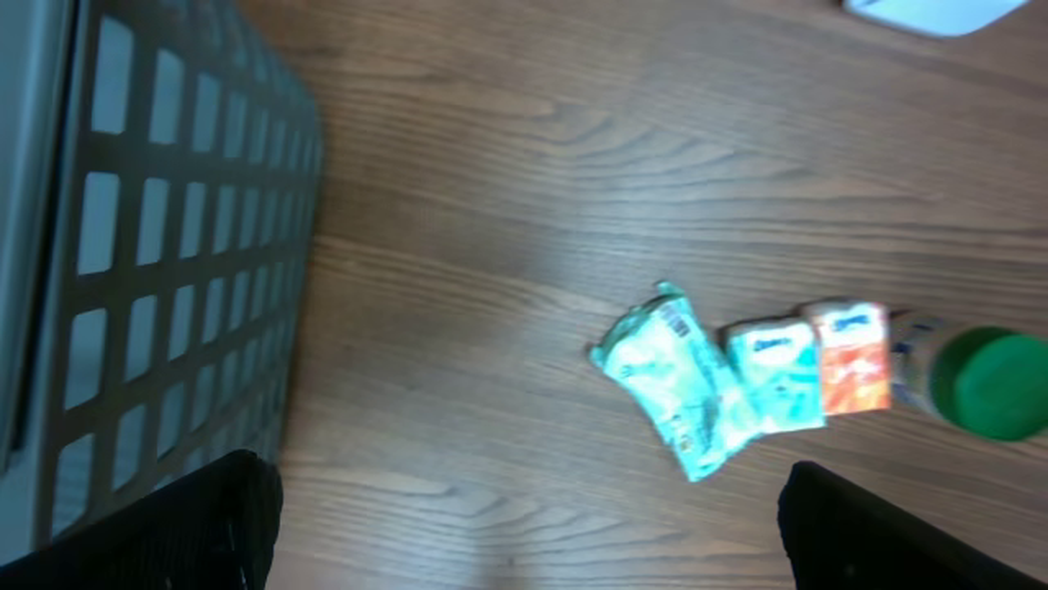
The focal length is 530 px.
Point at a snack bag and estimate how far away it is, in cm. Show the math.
Pixel: (773, 346)
Edge pixels: (770, 322), (783, 431)
Size in pixels = sqrt((783 - 770)^2 + (431 - 322)^2) = 110 px
Actual size: about 7.7 cm
Depth = focal length * actual size / size in pixels = 530 * 7.7 / 110 = 37.1 cm
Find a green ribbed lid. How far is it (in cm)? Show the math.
Pixel: (991, 366)
Edge pixels: (989, 328), (989, 436)
Size in pixels = 436 - 328 = 108 px
Actual size: about 6.4 cm
Depth = focal length * actual size / size in pixels = 530 * 6.4 / 108 = 31.4 cm
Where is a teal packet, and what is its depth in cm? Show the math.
Pixel: (657, 353)
Edge pixels: (628, 314), (738, 451)
Size in pixels = sqrt((738 - 628)^2 + (451 - 314)^2) = 176 px
Actual size: about 11.8 cm
Depth = focal length * actual size / size in pixels = 530 * 11.8 / 176 = 35.5 cm
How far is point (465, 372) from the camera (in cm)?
38.4
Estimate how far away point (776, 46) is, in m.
0.359
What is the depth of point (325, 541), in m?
0.400
